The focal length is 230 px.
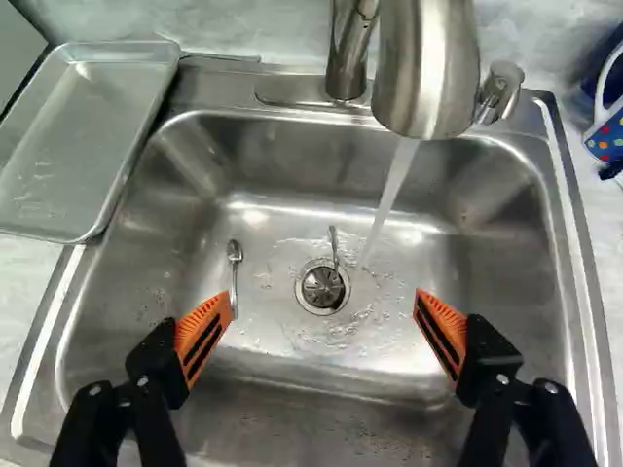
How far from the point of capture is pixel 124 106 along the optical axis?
32.5 centimetres

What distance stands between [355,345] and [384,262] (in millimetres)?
167

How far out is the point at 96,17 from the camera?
327 millimetres

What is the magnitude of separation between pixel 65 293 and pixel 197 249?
0.196m

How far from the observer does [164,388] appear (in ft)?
0.352

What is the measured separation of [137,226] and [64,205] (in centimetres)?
8.4

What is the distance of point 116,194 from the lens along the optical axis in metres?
0.270

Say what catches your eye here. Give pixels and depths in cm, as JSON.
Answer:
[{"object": "drain", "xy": [323, 288], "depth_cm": 46.6}, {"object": "sink", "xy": [147, 291], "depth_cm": 33.7}, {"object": "metal tray", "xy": [82, 147], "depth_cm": 30.9}, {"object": "faucet", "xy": [425, 69], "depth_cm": 10.1}]

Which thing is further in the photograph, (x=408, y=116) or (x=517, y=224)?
(x=517, y=224)

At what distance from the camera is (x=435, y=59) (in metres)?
0.098

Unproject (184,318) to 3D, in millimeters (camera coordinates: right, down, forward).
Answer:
(-82, 46, 140)

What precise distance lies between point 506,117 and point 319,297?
404mm

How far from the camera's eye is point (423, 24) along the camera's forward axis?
0.315ft

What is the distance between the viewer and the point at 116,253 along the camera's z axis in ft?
0.941

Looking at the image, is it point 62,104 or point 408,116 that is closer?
point 408,116

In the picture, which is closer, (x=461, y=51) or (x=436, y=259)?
(x=461, y=51)

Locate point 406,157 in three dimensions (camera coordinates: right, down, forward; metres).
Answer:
(0.054, -0.054, 0.144)

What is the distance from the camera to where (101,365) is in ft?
0.871
